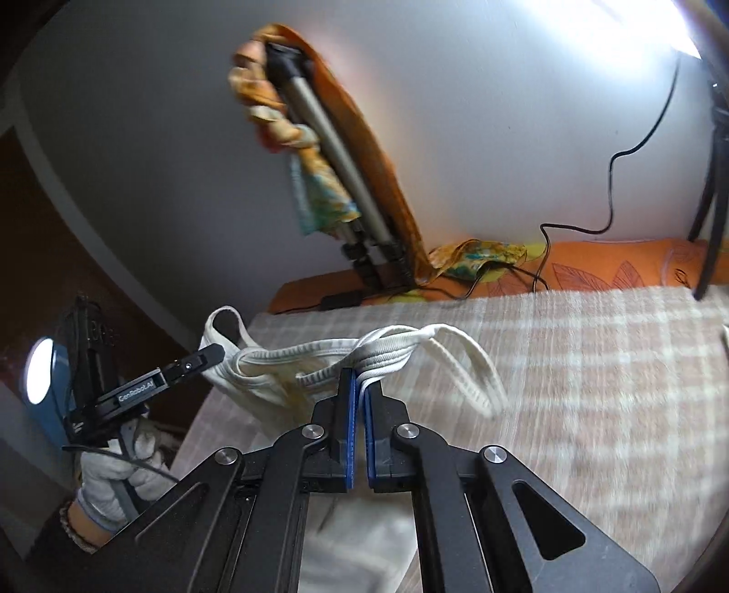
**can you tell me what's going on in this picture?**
a black gripper is pinching a piece of white strappy fabric over a checked cloth surface, while a gloved hand at the left holds another black device near the fabric.

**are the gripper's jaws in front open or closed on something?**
closed on the fabric

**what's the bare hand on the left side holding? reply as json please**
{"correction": "the hand on the left isn't bare, it's wearing a light-coloured glove", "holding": "a black gripper-like device"}

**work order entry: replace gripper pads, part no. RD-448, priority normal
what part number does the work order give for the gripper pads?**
the part number for the gripper pads is RD-448.

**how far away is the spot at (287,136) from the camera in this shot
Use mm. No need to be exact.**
210 mm.

